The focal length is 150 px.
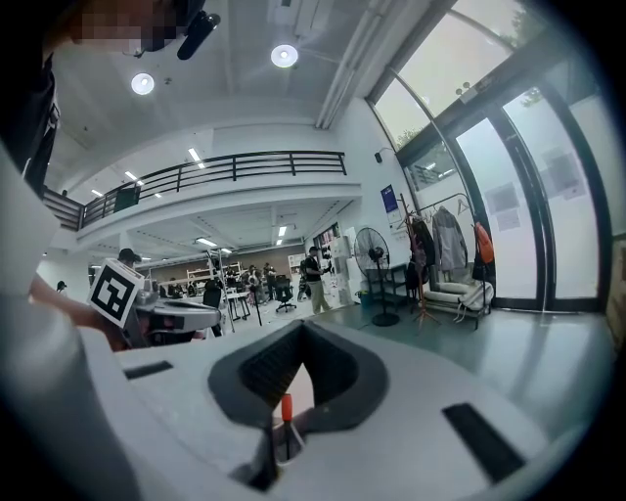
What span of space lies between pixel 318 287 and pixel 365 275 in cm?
105.8

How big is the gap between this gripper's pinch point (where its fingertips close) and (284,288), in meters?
4.154

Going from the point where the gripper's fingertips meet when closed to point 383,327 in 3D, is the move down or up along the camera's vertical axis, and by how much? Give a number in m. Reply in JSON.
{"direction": "down", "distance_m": 1.013}

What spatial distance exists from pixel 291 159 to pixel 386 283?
3.224 meters

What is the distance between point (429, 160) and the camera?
1.691m

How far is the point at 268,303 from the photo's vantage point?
4.846 meters

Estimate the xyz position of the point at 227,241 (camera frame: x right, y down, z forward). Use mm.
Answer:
(-2641, -291, 4669)

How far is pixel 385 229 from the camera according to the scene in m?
2.564

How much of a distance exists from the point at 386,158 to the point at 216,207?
10.329 feet

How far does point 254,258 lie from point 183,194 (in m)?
3.051

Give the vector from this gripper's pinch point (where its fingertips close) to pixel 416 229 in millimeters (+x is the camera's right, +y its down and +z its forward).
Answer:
(1608, -347, 1733)

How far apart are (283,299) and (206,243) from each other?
9.248 feet

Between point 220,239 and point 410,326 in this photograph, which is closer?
point 410,326

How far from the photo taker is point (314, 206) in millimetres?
4007

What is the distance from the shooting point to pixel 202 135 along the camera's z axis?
9.002 feet

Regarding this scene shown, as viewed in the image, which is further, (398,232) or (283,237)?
(283,237)

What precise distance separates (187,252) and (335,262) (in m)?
5.211

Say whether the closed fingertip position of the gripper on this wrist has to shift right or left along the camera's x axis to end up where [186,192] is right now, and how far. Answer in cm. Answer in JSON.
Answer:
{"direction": "left", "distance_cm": 216.0}

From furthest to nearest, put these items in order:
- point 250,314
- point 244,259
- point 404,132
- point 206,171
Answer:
point 244,259 > point 250,314 > point 206,171 > point 404,132

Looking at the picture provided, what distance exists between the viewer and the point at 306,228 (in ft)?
16.182

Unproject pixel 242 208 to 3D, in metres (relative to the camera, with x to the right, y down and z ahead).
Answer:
(-1.203, -0.777, 2.633)

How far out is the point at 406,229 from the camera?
2130 mm

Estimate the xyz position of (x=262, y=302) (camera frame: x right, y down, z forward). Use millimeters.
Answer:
(-1421, 1761, 4649)

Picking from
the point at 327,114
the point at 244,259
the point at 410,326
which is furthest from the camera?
the point at 244,259

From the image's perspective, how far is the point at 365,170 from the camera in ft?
9.125

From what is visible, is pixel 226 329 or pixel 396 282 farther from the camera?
pixel 226 329

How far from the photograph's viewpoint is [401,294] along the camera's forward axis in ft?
7.563
